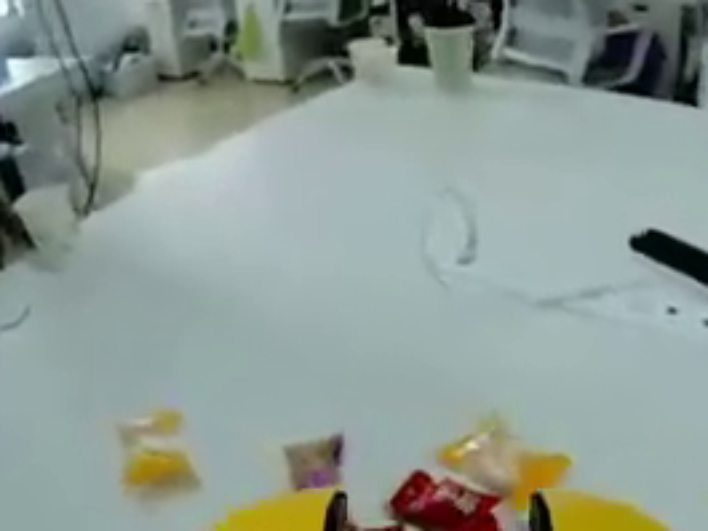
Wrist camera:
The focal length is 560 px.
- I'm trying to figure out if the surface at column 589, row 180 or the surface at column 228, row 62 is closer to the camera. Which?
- the surface at column 589, row 180
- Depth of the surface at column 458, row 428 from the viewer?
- ~362 millimeters
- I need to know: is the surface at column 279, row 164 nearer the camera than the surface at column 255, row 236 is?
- nope
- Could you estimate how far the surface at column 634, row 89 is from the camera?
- ~1940 millimeters
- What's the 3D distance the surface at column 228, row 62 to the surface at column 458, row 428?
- ~4411 millimeters
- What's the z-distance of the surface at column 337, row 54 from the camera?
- ~3797 millimeters
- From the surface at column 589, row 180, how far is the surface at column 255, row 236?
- ~392 millimeters
